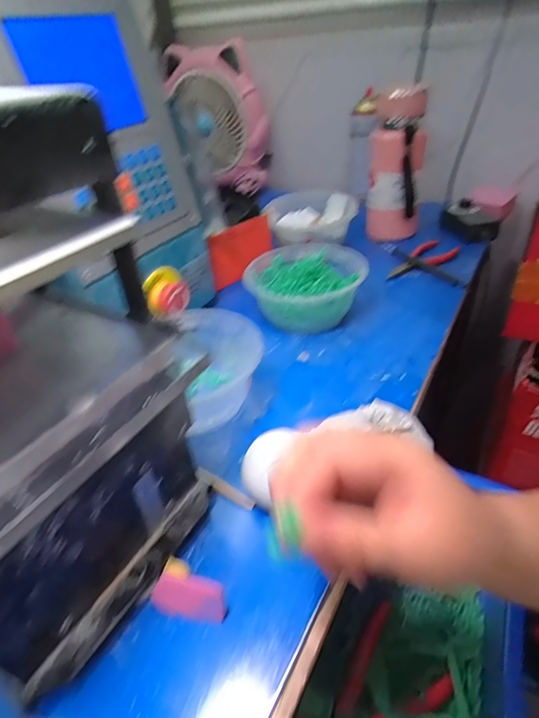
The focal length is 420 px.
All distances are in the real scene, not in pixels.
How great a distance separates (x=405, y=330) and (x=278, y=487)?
1.037 ft

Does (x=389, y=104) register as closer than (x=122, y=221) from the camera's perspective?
No

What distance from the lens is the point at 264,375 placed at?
426mm

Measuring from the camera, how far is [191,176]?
18.16 inches

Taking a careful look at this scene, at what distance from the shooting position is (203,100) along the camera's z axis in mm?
793

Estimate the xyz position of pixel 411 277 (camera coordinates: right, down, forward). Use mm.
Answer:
(185, -106, 554)

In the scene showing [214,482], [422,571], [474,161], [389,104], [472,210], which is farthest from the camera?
[474,161]

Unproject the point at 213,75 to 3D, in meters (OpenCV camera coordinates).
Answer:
(-0.101, -0.519, 0.773)

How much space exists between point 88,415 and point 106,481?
65 mm

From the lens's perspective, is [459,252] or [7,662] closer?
[7,662]

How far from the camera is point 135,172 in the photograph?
0.395 metres

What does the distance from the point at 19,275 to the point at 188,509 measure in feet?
0.643

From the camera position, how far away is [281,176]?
132.2 cm

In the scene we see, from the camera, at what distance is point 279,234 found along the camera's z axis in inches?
23.96

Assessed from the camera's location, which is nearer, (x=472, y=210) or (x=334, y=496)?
(x=334, y=496)

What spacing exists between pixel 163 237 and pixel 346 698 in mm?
430

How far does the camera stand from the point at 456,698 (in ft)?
1.047

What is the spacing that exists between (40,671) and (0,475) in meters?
0.144

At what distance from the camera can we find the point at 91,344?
0.732ft

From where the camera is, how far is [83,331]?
0.234 meters

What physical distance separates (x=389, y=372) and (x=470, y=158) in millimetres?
651

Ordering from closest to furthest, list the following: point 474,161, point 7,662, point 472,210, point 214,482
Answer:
1. point 7,662
2. point 214,482
3. point 472,210
4. point 474,161

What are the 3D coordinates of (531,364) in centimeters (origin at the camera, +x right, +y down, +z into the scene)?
(33.8, 0.7, 54.7)
